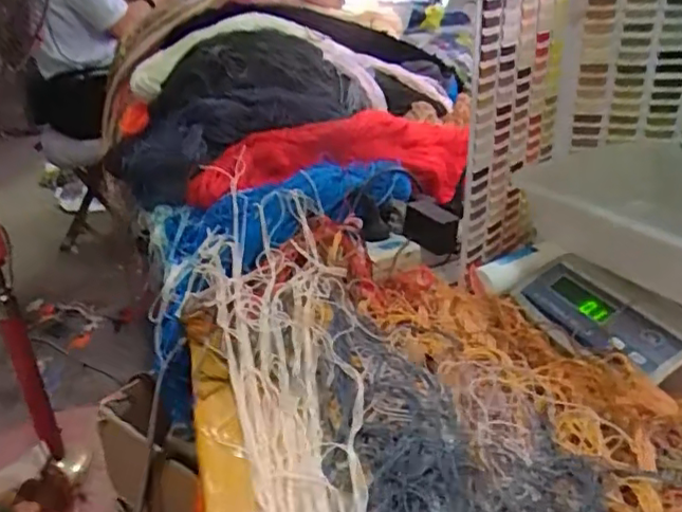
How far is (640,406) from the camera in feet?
1.63

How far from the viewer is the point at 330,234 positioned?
70.3 centimetres

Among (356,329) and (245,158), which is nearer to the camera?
(356,329)

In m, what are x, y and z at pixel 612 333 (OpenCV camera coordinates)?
(0.245, 0.070, 0.578)

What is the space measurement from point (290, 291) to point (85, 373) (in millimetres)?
1119

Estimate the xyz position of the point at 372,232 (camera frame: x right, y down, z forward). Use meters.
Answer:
(0.038, -0.028, 0.769)

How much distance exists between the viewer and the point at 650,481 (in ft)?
1.40

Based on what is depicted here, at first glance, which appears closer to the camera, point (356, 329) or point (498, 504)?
point (498, 504)

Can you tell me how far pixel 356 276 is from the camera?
2.258 ft

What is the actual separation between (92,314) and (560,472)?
1609 millimetres

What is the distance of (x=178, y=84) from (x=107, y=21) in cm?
91.4

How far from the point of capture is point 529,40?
2.141ft

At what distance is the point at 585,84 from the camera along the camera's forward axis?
735 mm

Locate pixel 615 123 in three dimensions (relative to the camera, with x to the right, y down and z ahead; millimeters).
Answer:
(324, -156, 757)

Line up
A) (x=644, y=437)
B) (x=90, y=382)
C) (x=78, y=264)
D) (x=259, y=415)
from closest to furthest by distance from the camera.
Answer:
1. (x=644, y=437)
2. (x=259, y=415)
3. (x=90, y=382)
4. (x=78, y=264)

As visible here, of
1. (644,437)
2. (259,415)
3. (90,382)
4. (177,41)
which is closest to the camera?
(644,437)

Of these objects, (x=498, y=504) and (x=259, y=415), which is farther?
(x=259, y=415)

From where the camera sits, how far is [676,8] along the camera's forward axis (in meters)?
0.60

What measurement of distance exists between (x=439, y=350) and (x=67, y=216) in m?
2.16

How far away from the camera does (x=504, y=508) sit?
1.365 ft

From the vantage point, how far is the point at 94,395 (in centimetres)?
152.2

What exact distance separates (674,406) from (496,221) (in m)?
0.30

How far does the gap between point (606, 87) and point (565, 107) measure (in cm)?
5.0
